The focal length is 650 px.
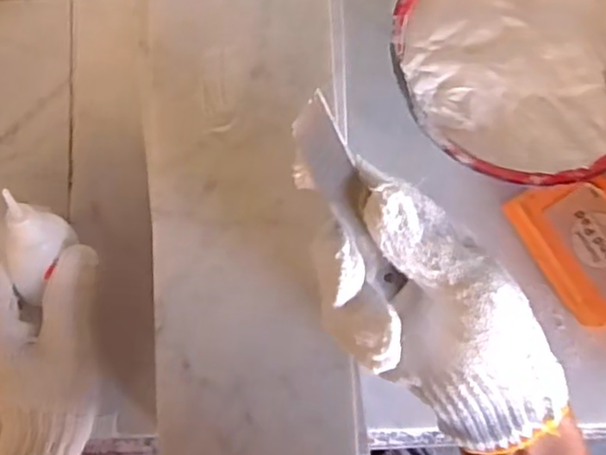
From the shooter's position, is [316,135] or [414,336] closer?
[316,135]

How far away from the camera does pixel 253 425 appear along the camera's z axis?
0.332 m

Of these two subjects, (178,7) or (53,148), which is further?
(53,148)

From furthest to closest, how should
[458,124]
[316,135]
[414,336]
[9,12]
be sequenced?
1. [9,12]
2. [458,124]
3. [414,336]
4. [316,135]

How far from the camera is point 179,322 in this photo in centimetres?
33.7

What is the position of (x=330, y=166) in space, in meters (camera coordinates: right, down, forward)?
(0.010, -0.026, 0.269)

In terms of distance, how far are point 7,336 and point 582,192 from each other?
35.4cm

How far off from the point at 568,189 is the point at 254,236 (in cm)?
20.3

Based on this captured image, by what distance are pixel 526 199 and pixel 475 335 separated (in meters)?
0.171

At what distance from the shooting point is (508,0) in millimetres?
421

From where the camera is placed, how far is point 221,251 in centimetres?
34.2

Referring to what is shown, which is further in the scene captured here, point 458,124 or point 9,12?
point 9,12

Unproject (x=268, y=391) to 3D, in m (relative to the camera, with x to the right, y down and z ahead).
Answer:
(-0.019, 0.084, 0.333)

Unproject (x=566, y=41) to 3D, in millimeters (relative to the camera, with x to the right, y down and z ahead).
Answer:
(161, -115, 413)

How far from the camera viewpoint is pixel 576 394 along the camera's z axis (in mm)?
448

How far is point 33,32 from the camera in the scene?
0.443 metres

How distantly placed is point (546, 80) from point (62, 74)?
32.0 centimetres

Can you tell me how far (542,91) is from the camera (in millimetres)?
413

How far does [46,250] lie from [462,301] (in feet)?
0.705

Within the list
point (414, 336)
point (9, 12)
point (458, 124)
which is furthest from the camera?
point (9, 12)

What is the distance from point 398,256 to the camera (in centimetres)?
27.4

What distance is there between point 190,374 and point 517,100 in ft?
0.846

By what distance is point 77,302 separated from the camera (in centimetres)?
35.8
